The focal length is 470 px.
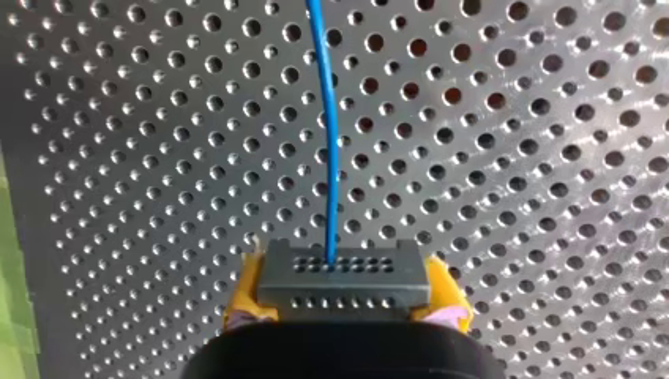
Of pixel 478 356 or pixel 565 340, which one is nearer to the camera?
pixel 478 356

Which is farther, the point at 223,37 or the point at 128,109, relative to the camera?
the point at 128,109

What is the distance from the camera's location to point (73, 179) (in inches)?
11.42

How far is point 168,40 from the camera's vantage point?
0.791 ft

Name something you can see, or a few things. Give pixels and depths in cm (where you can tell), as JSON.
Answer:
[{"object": "blue cable", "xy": [327, 119]}, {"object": "grey connector", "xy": [344, 273], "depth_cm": 11.6}]

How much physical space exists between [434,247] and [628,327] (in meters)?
0.118

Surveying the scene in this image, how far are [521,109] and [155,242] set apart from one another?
0.742 feet

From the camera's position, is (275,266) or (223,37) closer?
(275,266)

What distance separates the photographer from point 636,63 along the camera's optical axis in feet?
0.684

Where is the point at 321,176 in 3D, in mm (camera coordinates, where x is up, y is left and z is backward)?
(15, 8, -260)

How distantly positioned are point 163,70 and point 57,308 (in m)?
0.207

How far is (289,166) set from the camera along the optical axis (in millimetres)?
260

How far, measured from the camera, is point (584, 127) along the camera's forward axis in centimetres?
22.4

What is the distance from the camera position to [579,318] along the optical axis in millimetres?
270

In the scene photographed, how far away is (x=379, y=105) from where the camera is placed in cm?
23.7

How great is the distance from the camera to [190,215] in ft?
0.941

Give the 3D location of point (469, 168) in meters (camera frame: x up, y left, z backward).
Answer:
(0.018, -0.068, -0.243)

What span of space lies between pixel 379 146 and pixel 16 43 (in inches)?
8.02
